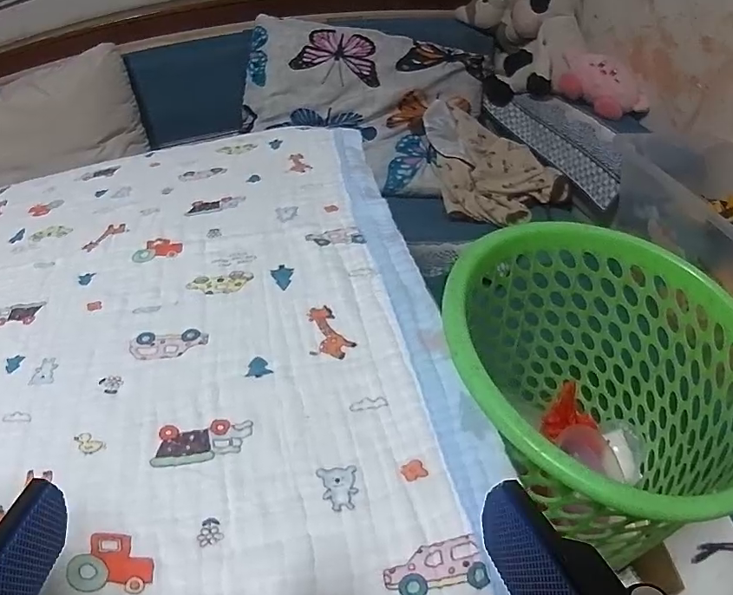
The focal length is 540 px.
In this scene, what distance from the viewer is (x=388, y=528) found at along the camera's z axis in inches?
9.15

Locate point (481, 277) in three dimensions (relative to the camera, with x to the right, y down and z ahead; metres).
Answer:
(0.084, -0.015, 0.385)

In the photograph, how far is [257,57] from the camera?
1.20 meters

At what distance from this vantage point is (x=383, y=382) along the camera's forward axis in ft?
1.01

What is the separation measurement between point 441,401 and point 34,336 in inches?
11.62

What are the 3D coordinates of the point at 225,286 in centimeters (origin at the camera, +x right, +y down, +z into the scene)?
(-10.4, -0.9, 38.7)

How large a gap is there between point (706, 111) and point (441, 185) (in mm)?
617

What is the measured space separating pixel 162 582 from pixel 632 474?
424 millimetres

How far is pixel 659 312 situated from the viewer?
426 millimetres

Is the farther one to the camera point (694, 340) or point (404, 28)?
point (404, 28)

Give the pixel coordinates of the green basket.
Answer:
(631,263)

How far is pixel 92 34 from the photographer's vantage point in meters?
1.34

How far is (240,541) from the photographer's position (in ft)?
0.73

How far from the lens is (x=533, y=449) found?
25.2 cm

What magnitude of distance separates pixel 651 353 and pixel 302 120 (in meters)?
0.99

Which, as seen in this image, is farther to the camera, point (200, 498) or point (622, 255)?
point (622, 255)

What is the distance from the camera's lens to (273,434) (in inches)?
10.92

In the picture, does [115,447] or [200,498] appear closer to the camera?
[200,498]
